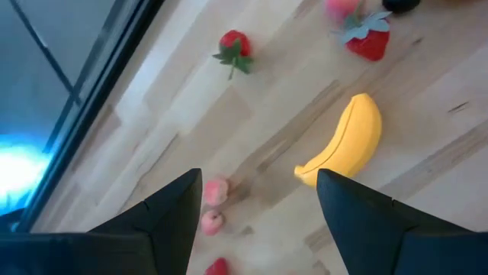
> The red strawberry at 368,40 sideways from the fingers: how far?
0.085 m to the right
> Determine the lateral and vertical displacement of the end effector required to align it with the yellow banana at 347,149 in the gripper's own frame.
0.074 m to the right and 0.024 m down
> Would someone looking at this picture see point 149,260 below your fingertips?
Yes
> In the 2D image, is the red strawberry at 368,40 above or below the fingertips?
Above
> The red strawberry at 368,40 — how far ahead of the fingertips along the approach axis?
Approx. 0.108 m
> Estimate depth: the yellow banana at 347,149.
Approx. 0.202 m
